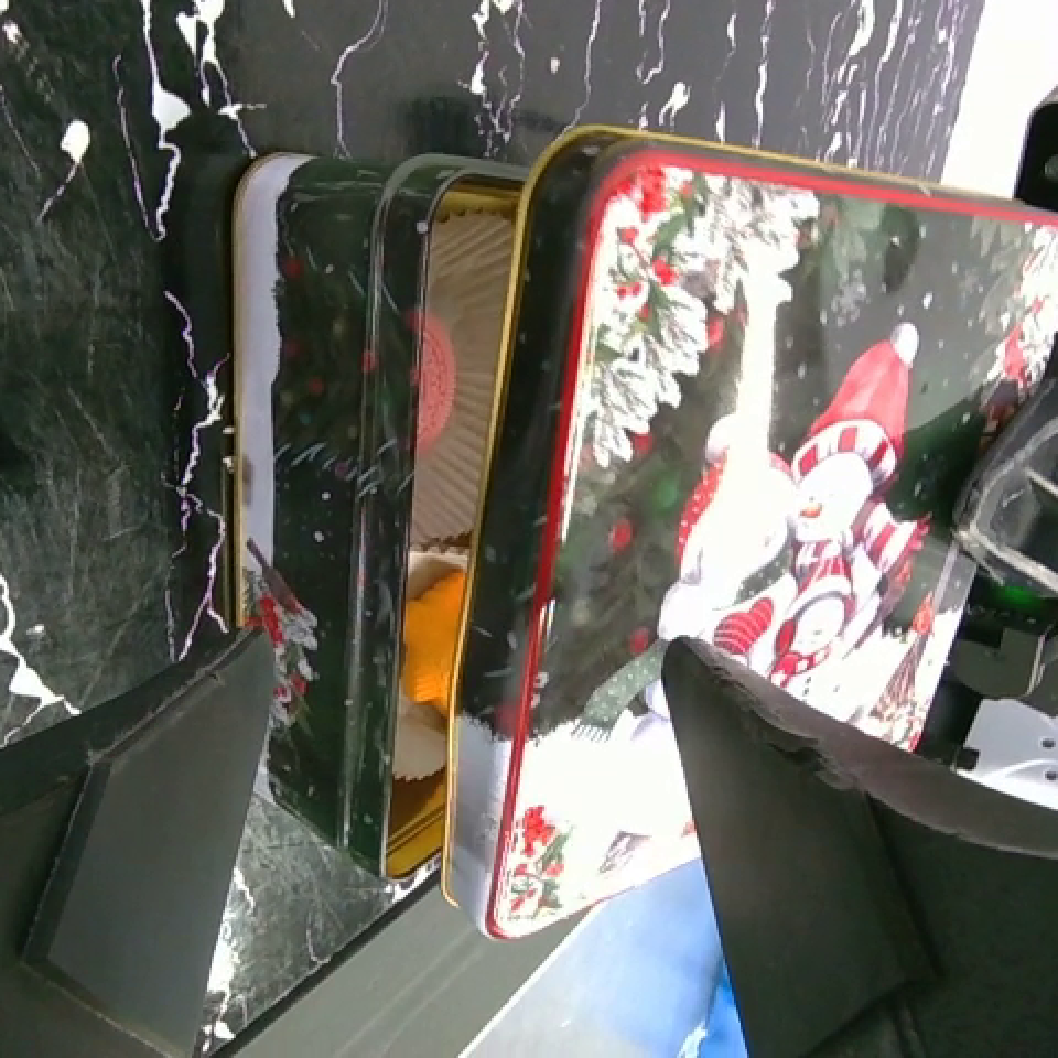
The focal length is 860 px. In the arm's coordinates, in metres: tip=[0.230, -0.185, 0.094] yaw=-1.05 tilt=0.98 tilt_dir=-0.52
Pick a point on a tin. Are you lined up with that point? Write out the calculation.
Tin: pixel (325, 441)
Where the gripper would land if lowered vertically: (172, 519)
Error right in the picture ≈ 0.017 m
Error up in the picture ≈ 0.023 m
Picture right, in the arm's axes = (cos(yaw), sin(yaw)) = (cos(-1.05), sin(-1.05)) = (0.498, -0.867)
Picture up, in the arm's axes = (-sin(yaw), cos(yaw)) = (0.867, 0.498)
Move = error right × picture right + error up × picture up = 0.017 × (0.498, -0.867) + 0.023 × (0.867, 0.498) = (0.028, -0.003) m
New position = tip + move = (0.230, -0.185) + (0.028, -0.003) = (0.258, -0.188) m
Distance to move = √(0.028² + (-0.003)²) = 0.028 m
Lined up (within 0.02 m)? 0.028 ≥ 0.02, so no
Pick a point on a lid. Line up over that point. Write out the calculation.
Lid: pixel (763, 488)
Where the gripper would land if lowered vertically: (172, 519)
Error right in the picture ≈ 0.067 m
Error up in the picture ≈ 0.016 m
Picture right, in the arm's axes = (cos(yaw), sin(yaw)) = (cos(-1.05), sin(-1.05)) = (0.498, -0.867)
Picture up, in the arm's axes = (-sin(yaw), cos(yaw)) = (0.867, 0.498)
Move = error right × picture right + error up × picture up = 0.067 × (0.498, -0.867) + 0.016 × (0.867, 0.498) = (0.047, -0.050) m
New position = tip + move = (0.230, -0.185) + (0.047, -0.050) = (0.277, -0.235) m
Distance to move = √(0.047² + (-0.050)²) = 0.069 m
Lined up to begin with (within 0.02 m)? 0.069 ≥ 0.02, so no
